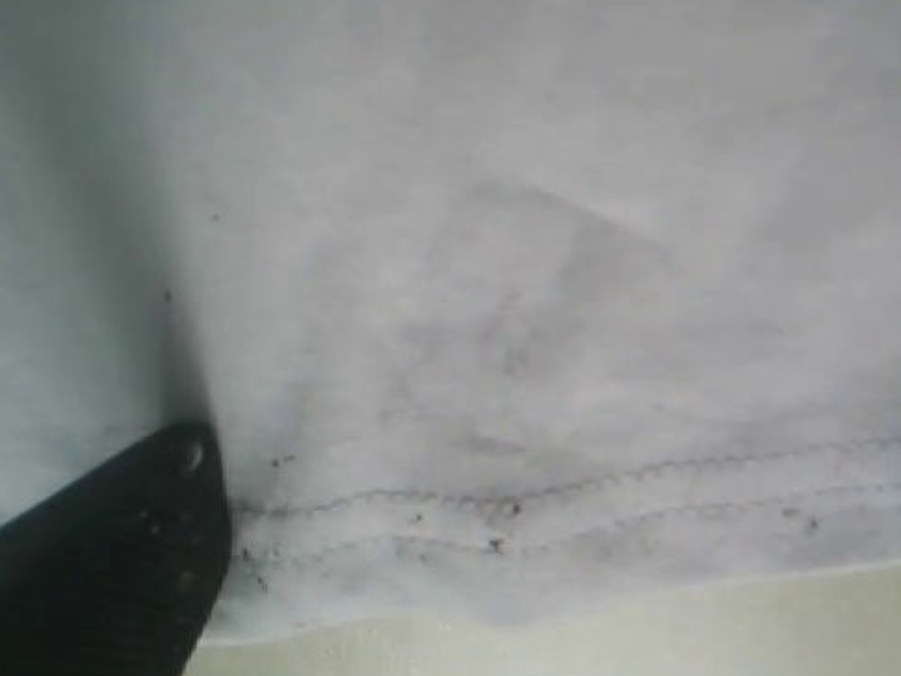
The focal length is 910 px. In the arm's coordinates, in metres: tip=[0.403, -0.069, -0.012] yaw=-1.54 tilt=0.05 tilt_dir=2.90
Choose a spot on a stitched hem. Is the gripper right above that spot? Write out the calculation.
Stitched hem: pixel (586, 517)
Where the gripper would land: (593, 491)
Offset right in the image ≈ -0.001 m
Offset up in the image ≈ -0.004 m
Image right, in the arm's axes = (cos(yaw), sin(yaw)) = (cos(-1.54), sin(-1.54)) = (0.031, -1.000)
Image up, in the arm's axes = (-sin(yaw), cos(yaw)) = (1.000, 0.031)
Move = offset right × image right + offset up × image up = -0.001 × (0.031, -1.000) + (-0.004) × (1.000, 0.031) = (-0.004, 0.001) m
New position = tip + move = (0.403, -0.069) + (-0.004, 0.001) = (0.399, -0.068) m
Length of the move = √((-0.004)² + 0.001²) = 0.004 m
Lined up (within 0.02 m)? 0.004 < 0.02, so yes
